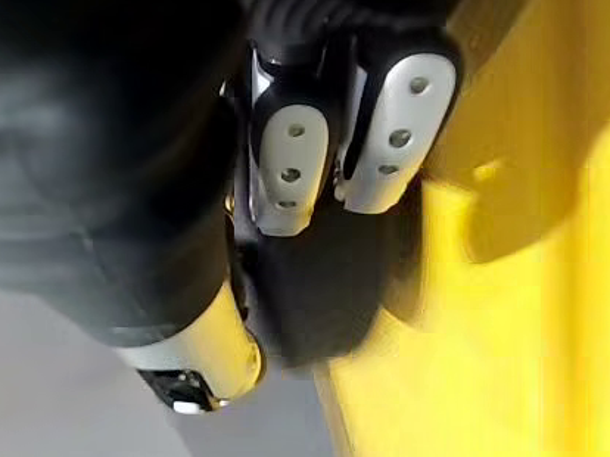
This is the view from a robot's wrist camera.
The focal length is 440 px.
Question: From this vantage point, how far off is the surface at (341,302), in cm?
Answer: Its depth is about 16.9 cm.

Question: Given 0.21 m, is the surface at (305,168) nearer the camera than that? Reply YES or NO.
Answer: YES

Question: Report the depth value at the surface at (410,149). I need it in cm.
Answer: The camera is 10.8 cm from the surface at (410,149).

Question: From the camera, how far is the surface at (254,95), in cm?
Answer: It's 9.5 cm away.

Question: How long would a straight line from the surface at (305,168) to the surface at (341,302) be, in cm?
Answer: Roughly 7.3 cm.

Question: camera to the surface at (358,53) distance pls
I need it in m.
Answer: 0.090 m.

